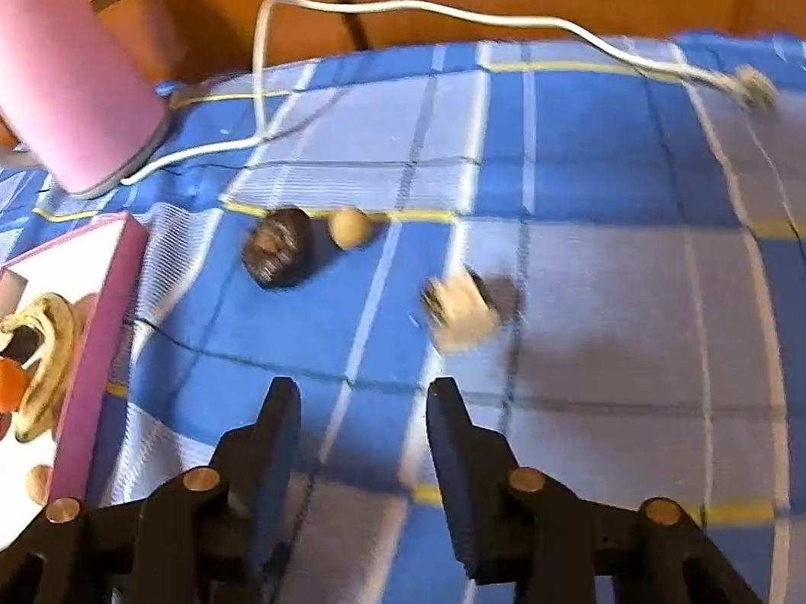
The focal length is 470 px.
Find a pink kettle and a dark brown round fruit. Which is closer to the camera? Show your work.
Pink kettle: pixel (69, 92), depth: about 34.0 cm
Dark brown round fruit: pixel (277, 254), depth: about 25.4 cm
Compare the depths: 25.4 < 34.0
Answer: dark brown round fruit
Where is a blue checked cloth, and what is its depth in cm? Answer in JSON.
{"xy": [738, 302], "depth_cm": 17.6}
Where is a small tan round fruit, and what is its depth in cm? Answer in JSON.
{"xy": [348, 223], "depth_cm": 26.3}
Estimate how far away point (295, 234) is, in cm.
25.5
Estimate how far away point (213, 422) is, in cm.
22.2
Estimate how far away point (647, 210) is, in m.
0.225
